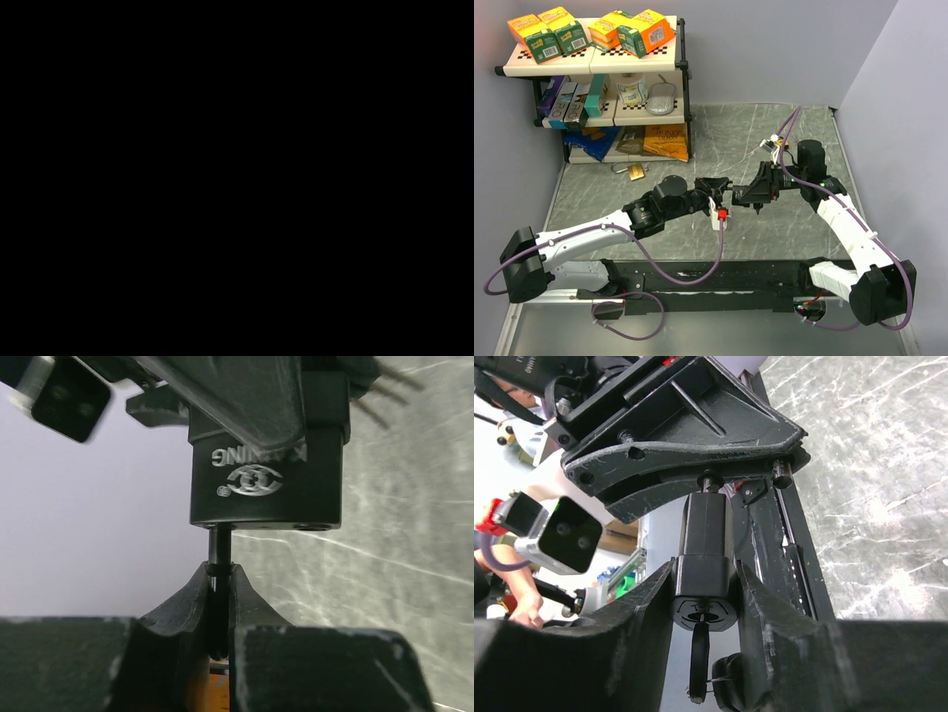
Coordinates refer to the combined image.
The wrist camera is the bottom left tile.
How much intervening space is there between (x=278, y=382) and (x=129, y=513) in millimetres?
654

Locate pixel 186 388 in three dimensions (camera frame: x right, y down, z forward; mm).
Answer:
(-16, -47, 92)

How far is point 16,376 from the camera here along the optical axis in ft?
0.488

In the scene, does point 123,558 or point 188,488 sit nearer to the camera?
point 123,558

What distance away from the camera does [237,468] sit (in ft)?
0.324

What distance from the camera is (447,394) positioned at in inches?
12.27

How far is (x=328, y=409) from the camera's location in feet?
0.292

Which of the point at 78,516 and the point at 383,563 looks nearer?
the point at 383,563

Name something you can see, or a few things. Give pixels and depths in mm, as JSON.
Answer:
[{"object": "thin black shackle", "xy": [218, 546], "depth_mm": 108}]

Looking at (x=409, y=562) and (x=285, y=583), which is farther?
(x=285, y=583)

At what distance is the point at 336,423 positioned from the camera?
8.9cm

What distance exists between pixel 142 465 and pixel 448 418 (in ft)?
2.021

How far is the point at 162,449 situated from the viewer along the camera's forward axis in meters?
0.748

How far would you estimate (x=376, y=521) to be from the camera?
36.4cm

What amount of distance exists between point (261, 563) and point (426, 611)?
0.307 m

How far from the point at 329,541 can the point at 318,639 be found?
0.413 m

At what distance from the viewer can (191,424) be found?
107 millimetres

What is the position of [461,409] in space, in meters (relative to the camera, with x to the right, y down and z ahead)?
(0.234, -0.131, 0.298)
